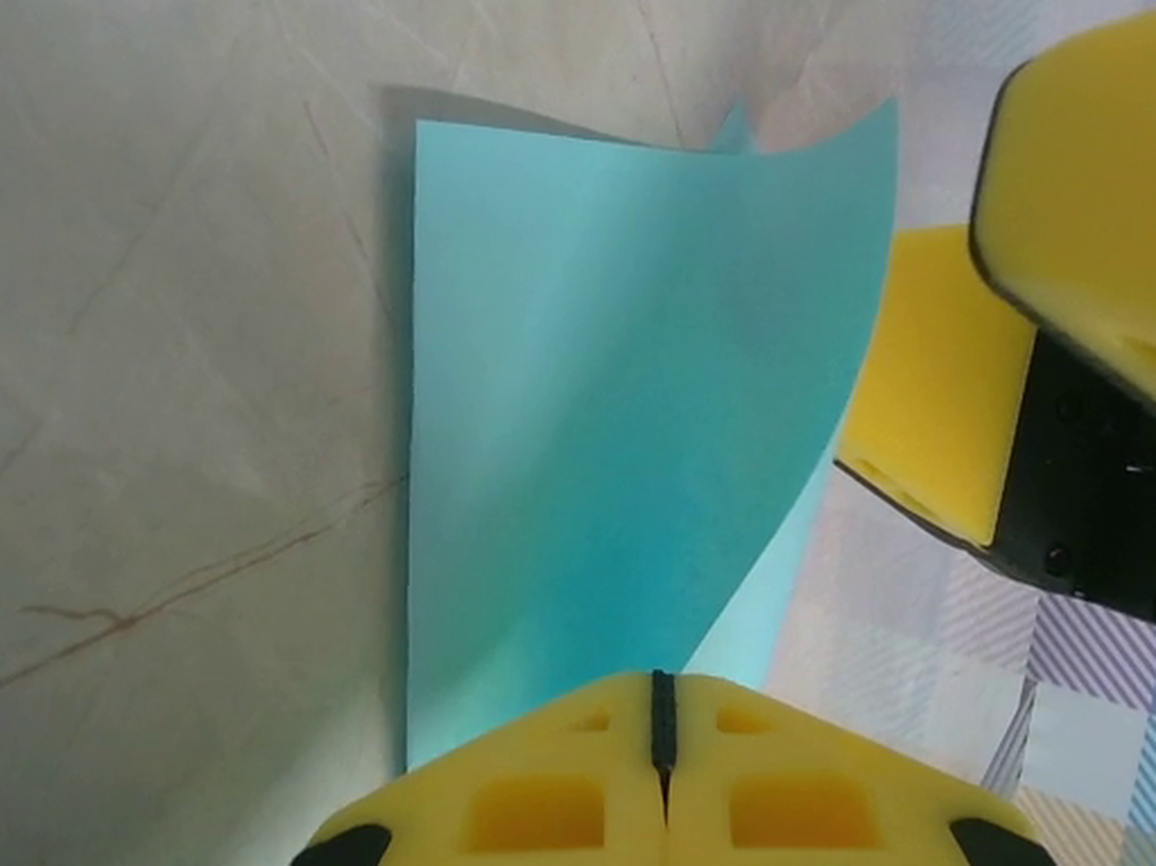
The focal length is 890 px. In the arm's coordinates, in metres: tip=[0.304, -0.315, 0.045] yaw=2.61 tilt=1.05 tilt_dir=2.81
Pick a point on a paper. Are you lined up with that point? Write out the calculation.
Paper: pixel (643, 319)
Where the gripper would land if lowered straight down: (503, 665)
Gap right in the picture ≈ 0.029 m
Gap up in the picture ≈ 0.036 m
Picture right, in the arm's axes = (cos(yaw), sin(yaw)) = (cos(2.61), sin(2.61)) = (-0.862, 0.507)
Picture up, in the arm's axes = (-sin(yaw), cos(yaw)) = (-0.507, -0.862)
Move = gap right × picture right + gap up × picture up = 0.029 × (-0.862, 0.507) + 0.036 × (-0.507, -0.862) = (-0.043, -0.016) m
New position = tip + move = (0.304, -0.315) + (-0.043, -0.016) = (0.261, -0.331) m
Length of the move = √((-0.043)² + (-0.016)²) = 0.046 m
Lined up (within 0.02 m)? 0.046 ≥ 0.02, so no
